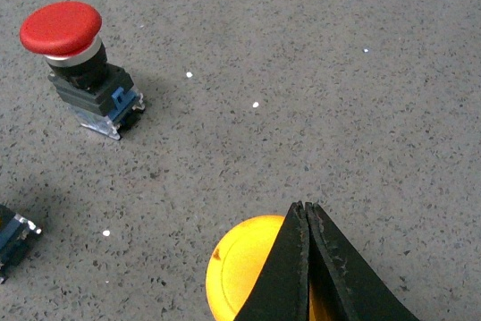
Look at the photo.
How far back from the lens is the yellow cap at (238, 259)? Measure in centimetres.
10.3

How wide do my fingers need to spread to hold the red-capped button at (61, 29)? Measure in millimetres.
36

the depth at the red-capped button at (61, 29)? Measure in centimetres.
16.9

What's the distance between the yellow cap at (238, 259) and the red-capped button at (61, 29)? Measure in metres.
0.141

